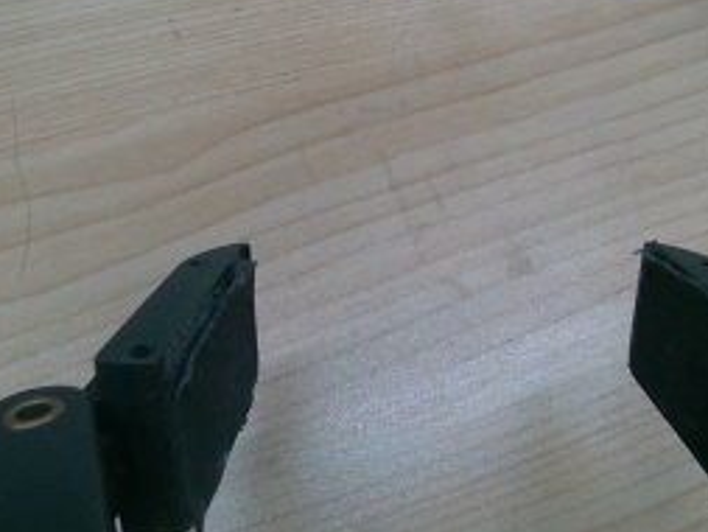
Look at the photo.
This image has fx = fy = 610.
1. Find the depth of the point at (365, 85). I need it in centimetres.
16.9
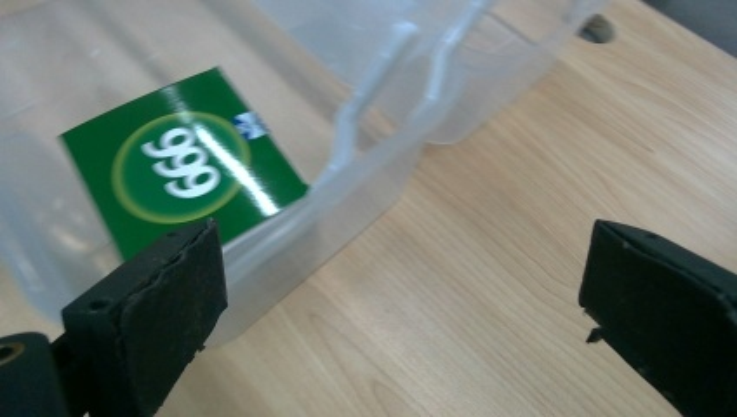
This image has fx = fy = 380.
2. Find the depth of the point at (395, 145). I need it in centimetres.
18.1
